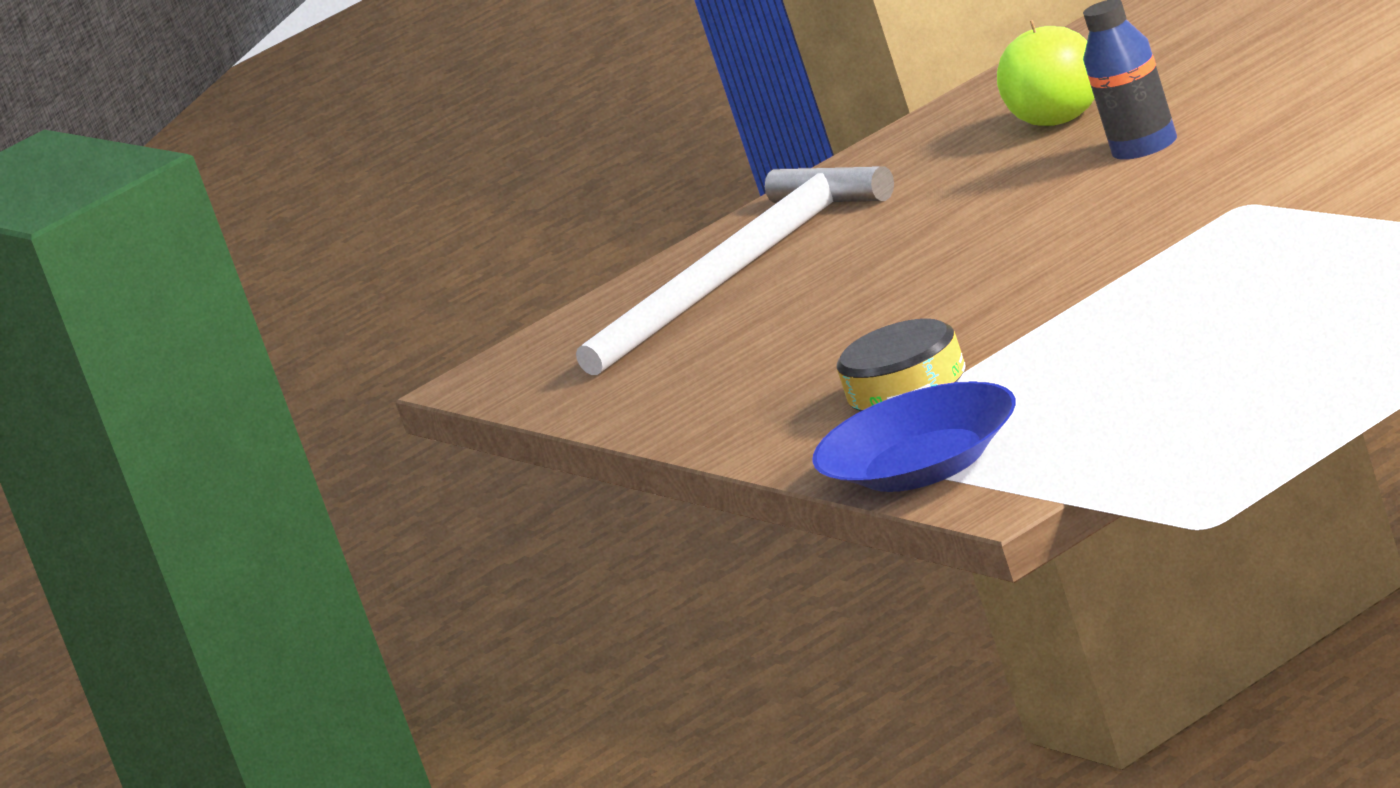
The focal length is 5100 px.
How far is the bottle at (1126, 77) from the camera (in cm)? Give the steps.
Real size ~ 5.0 cm
Opposite edges: (1091, 88), (1156, 68)
Apparent size = sqrt((1156 - 1091)**2 + (88 - 68)**2) = 68 px
Distance from the camera = focal length * real size / apparent size = 5100 * 5.0 / 68 = 375.0 cm
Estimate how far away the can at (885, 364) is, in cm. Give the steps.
Real size ~ 8.4 cm
Opposite edges: (840, 378), (957, 342)
Apparent size = sqrt((957 - 840)**2 + (378 - 342)**2) = 122 px
Distance from the camera = focal length * real size / apparent size = 5100 * 8.4 / 122 = 351.1 cm
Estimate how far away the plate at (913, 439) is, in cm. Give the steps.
Real size ~ 13.7 cm
Opposite edges: (819, 471), (1015, 406)
Apparent size = sqrt((1015 - 819)**2 + (471 - 406)**2) = 206 px
Distance from the camera = focal length * real size / apparent size = 5100 * 13.7 / 206 = 339.2 cm
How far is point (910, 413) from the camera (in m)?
3.45
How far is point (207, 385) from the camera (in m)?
5.06
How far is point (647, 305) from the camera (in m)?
3.79
